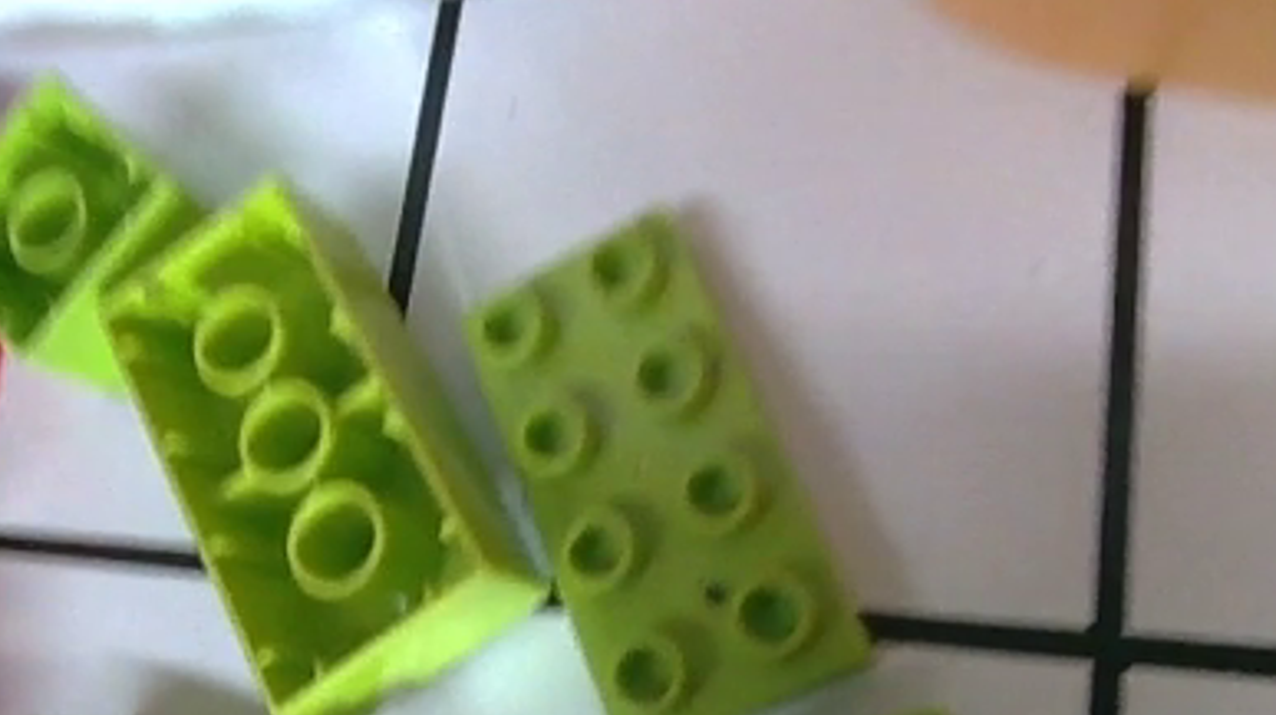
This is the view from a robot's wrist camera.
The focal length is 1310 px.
Which edge of the photo, left or right, is the lime-green brick at (337, 492) farther from?
A) left
B) right
=> B
If the lime-green brick at (337, 492) were knocked straight sideways toward the closer of the photo's left and right edges, which edge would it head for, right or left?
A) left
B) right
=> A
